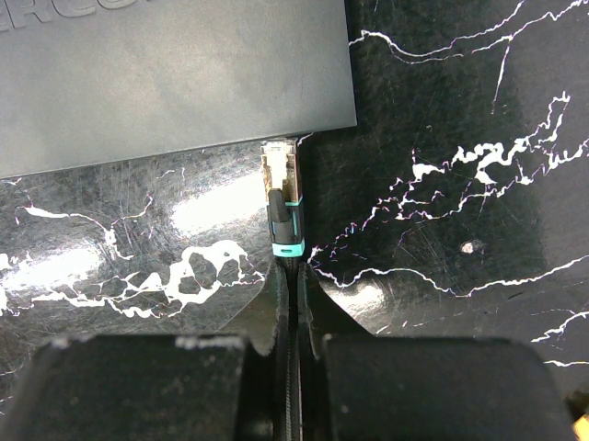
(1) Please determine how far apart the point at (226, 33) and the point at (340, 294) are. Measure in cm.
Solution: approx 10.7 centimetres
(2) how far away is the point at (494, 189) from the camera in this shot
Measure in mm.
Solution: The point at (494, 189) sits about 134 millimetres away.
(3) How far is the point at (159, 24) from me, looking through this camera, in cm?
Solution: Maybe 10.8 centimetres.
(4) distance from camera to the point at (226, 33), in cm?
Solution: 10.9 centimetres.
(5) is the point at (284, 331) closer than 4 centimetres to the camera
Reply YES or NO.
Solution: NO.
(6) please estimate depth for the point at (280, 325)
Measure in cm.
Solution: Somewhere near 8.4 centimetres.
